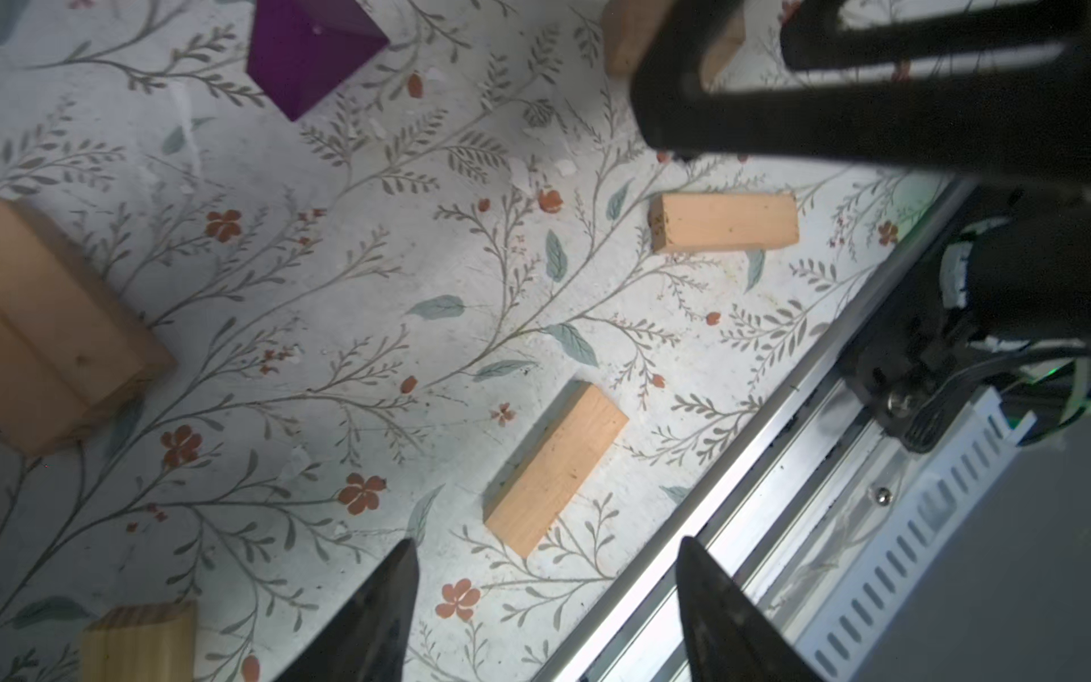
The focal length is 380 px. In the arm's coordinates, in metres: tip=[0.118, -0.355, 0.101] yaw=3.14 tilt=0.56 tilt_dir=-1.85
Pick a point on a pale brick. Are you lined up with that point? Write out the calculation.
Pale brick: at (554, 469)
Spot straight below the gripper: (511, 477)
Error right in the image ~ 0.020 m
Error up in the image ~ 0.003 m
Image right, in the arm's axes = (cos(yaw), sin(yaw)) = (cos(3.14), sin(3.14)) = (-1.000, 0.002)
Image up, in the arm's axes = (-sin(yaw), cos(yaw)) = (-0.002, -1.000)
Move = error right * image right + error up * image up = 0.020 * (-1.000, 0.002) + 0.003 * (-0.002, -1.000) = (-0.020, -0.003) m
Goal = tip + move = (0.118, -0.355) + (-0.020, -0.003) = (0.098, -0.358) m
Length of the move = sqrt((-0.020)**2 + (-0.003)**2) = 0.02022 m
Lined up (within 0.02 m)? 0.02022 >= 0.02, so no
